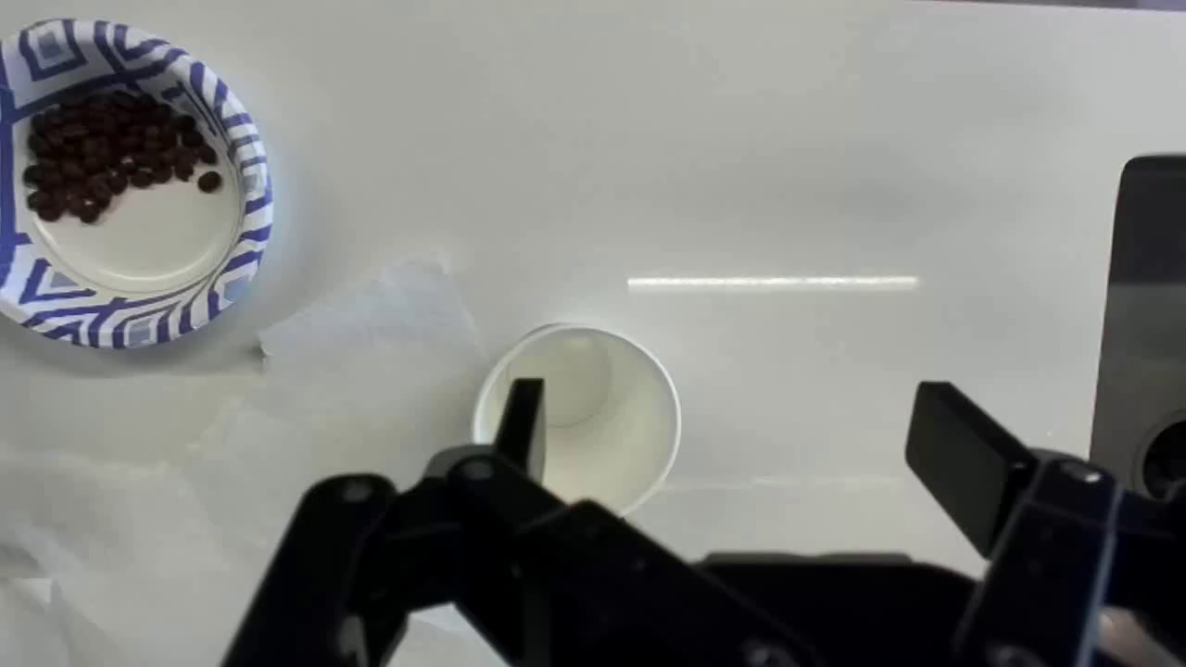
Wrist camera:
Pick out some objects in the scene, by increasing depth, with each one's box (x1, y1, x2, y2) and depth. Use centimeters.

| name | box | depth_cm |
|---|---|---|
| blue patterned paper bowl | [0, 19, 272, 348] | 35.5 |
| white paper cup | [472, 324, 681, 514] | 37.7 |
| white paper towel | [0, 261, 490, 667] | 38.1 |

